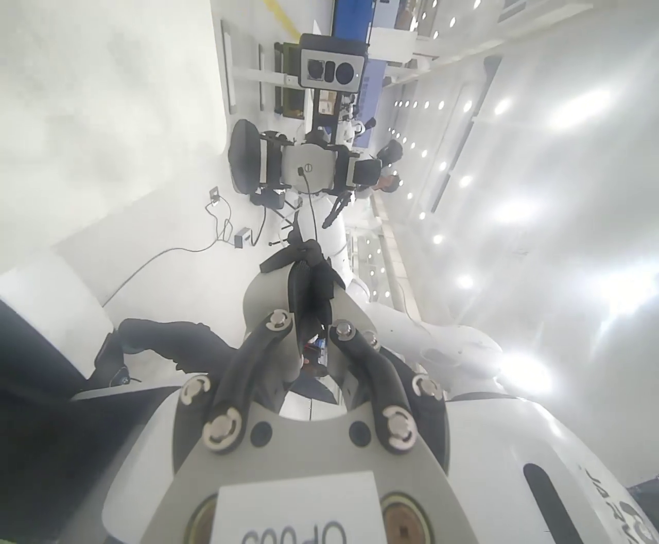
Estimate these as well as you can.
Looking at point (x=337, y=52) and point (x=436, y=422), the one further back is point (x=337, y=52).
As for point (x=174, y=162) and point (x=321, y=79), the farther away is point (x=174, y=162).
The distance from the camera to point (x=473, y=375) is 43.9cm.
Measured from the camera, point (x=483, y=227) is 456.8cm away.
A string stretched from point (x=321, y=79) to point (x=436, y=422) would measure 29.3cm.
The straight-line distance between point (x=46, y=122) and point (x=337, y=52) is 26.0cm.
